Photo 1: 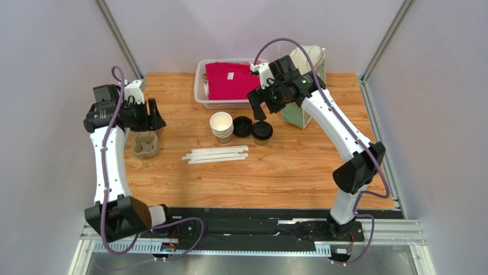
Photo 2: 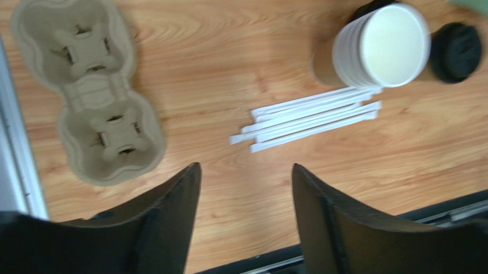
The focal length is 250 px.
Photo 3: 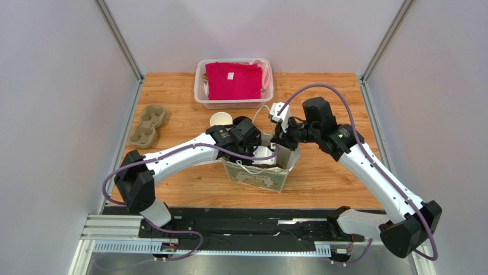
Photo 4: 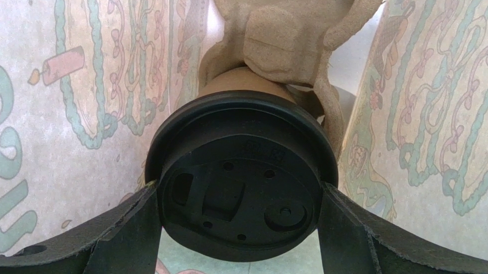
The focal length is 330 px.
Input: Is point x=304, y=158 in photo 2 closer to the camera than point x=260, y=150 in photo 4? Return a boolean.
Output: false
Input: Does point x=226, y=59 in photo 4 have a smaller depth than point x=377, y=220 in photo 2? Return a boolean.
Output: false
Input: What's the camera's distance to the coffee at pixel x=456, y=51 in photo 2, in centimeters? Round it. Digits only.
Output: 35
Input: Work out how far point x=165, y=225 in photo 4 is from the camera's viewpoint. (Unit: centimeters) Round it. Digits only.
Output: 14
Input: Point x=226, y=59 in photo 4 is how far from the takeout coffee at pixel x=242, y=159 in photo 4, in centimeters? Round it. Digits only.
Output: 10
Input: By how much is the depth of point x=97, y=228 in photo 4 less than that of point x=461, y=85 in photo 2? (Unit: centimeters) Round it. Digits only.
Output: 40
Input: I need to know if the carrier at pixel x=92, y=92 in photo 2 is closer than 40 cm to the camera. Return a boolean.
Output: true
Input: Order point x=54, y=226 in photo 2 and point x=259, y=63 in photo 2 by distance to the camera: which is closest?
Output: point x=54, y=226 in photo 2
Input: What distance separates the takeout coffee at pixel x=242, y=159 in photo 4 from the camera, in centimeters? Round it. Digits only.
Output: 13
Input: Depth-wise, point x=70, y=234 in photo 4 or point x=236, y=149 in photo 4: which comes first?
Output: point x=70, y=234 in photo 4
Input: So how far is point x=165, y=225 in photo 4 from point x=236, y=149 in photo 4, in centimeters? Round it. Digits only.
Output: 5
